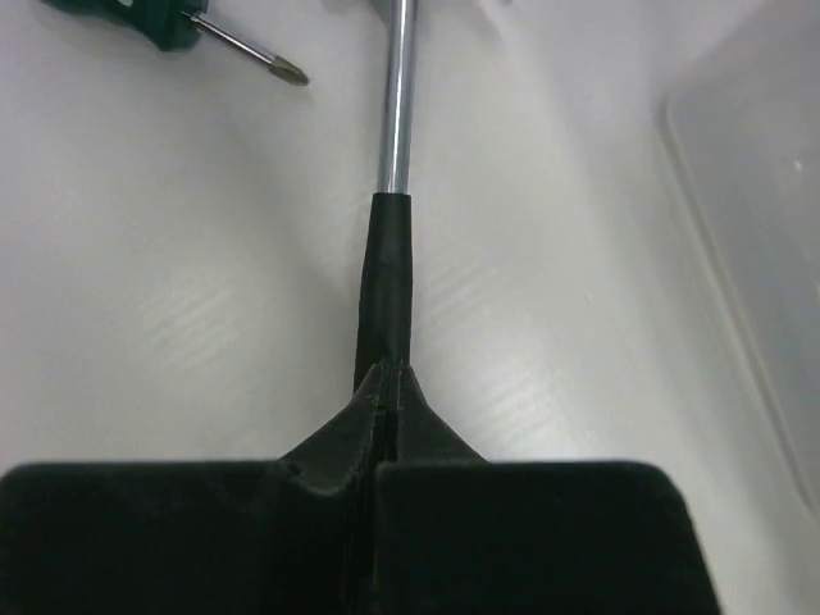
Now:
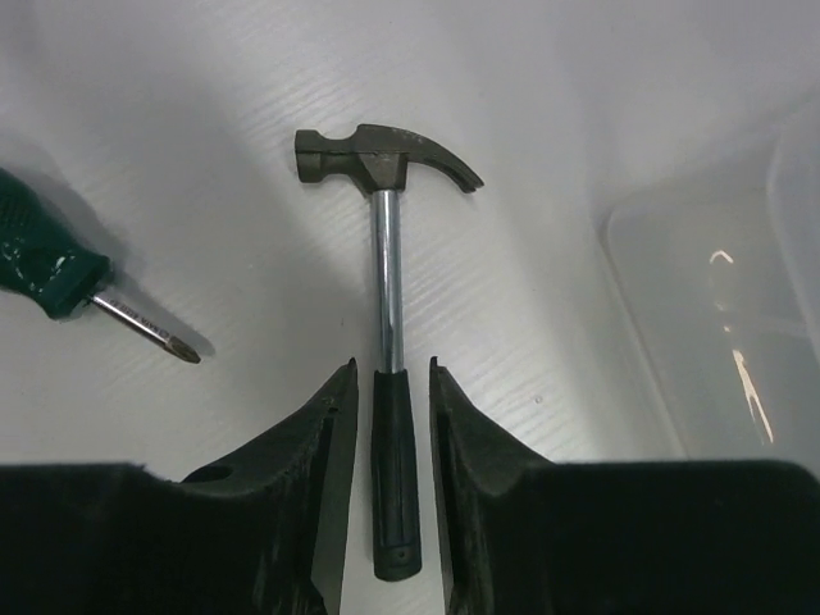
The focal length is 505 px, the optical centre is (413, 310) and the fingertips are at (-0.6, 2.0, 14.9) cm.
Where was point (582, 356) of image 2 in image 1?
[638, 258]
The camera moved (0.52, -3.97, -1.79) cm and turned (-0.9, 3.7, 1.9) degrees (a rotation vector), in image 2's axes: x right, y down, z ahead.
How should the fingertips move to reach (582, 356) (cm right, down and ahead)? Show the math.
In image 1: (638, 258)
Lens distortion: small
With the camera's turn undone = (638, 258) rotated by (0.9, -3.7, -1.9) degrees = (598, 245)
Parallax in y = 245 - 356 = -111 px
Pixels from centre = 245 - 310 = -65 px
Depth = (focal length * move down - pixels from centre * move ahead) / parallax = (505 * (-3.97) - (-65) * (-1.79)) / (-111) = (-2004.85 - 116.35) / (-111) = -2121.2 / (-111) = 19.1 cm
Right of the camera = (x - centre x) * depth / focal length = (582 - 413) * 19.1 / 505 = 6.4 cm
Down from the camera = (y - centre y) * depth / focal length = (356 - 310) * 19.1 / 505 = 1.7 cm
Offset = (right, down, depth) - fingertips = (6.4, 1.7, 19.1) - (-0.6, 2.0, 14.9) = (7.0, -0.3, 4.2) cm
Between the fingers? no
